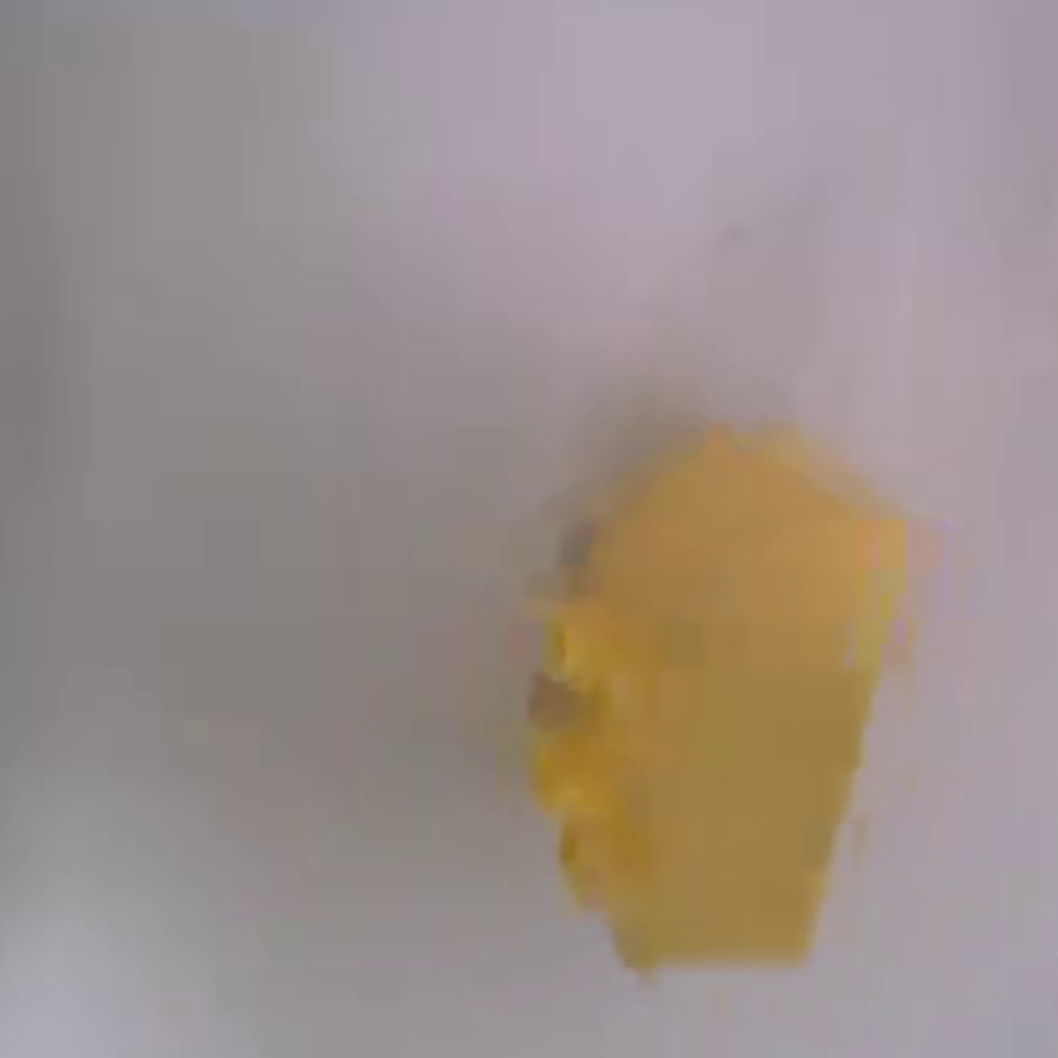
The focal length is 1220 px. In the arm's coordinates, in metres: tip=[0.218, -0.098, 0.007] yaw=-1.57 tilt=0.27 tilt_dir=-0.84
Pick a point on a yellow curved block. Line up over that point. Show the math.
Yellow curved block: at (711, 841)
Spot straight below the gripper: (409, 680)
Offset right in the image ≈ 0.022 m
Offset up in the image ≈ -0.002 m
Image right, in the arm's axes = (cos(yaw), sin(yaw)) = (cos(-1.57), sin(-1.57)) = (0.001, -1.000)
Image up, in the arm's axes = (-sin(yaw), cos(yaw)) = (1.000, 0.001)
Move = offset right × image right + offset up × image up = 0.022 × (0.001, -1.000) + (-0.002) × (1.000, 0.001) = (-0.002, -0.022) m
Target = tip + move = (0.218, -0.098) + (-0.002, -0.022) = (0.216, -0.120) m
Distance to move = √((-0.002)² + (-0.022)²) = 0.022 m
Lined up already (within 0.02 m)? 0.022 ≥ 0.02, so no
